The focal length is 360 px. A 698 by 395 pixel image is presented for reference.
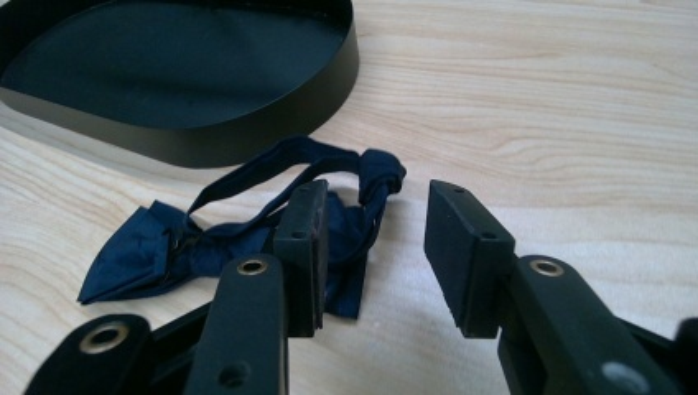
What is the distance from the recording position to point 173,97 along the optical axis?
226 mm

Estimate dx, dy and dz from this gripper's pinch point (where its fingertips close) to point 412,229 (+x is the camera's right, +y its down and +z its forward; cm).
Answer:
(1.8, 0.7, 3.9)

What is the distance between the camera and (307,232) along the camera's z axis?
7.6cm

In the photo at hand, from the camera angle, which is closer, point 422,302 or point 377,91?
point 422,302

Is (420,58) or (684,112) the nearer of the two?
(684,112)

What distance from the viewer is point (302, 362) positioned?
0.127 metres

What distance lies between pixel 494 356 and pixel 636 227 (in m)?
0.077

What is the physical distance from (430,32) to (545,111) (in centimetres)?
9.3

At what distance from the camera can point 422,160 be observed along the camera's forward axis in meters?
0.171

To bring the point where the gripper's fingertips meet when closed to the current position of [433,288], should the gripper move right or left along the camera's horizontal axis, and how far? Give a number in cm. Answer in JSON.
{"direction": "right", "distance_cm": 2.4}

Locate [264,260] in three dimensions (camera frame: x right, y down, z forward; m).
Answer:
(-0.017, 0.013, 0.073)

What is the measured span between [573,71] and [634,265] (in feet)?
0.365

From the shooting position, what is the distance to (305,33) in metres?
0.244

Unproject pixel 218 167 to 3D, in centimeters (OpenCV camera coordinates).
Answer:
(-6.8, -1.6, 18.6)

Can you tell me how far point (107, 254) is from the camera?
150 mm

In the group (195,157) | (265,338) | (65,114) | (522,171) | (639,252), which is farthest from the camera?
(65,114)

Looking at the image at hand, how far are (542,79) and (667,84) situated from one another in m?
0.056

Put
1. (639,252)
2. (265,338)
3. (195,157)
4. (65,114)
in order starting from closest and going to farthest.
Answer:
(265,338)
(639,252)
(195,157)
(65,114)

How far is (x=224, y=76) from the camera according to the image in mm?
230

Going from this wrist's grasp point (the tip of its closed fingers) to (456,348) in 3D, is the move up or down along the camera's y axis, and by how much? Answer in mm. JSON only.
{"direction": "down", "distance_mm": 46}

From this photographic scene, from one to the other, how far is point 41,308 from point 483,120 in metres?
0.221

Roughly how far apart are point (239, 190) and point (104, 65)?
0.612 ft

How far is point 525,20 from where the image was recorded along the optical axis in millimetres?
221

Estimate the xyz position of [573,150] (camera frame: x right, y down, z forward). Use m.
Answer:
(0.103, -0.021, 0.162)

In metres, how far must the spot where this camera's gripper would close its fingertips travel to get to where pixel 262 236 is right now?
0.047

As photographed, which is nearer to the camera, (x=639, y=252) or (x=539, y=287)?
(x=539, y=287)

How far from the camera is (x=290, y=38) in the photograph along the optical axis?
24.3 centimetres
